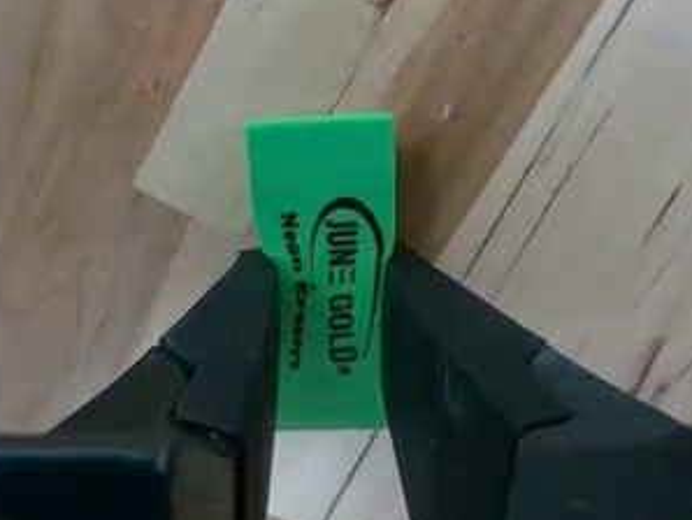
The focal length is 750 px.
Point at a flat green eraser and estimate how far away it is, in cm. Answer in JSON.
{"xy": [328, 265], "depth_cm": 10.2}
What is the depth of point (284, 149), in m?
0.099
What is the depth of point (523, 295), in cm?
10.9
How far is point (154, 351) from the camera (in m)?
0.073
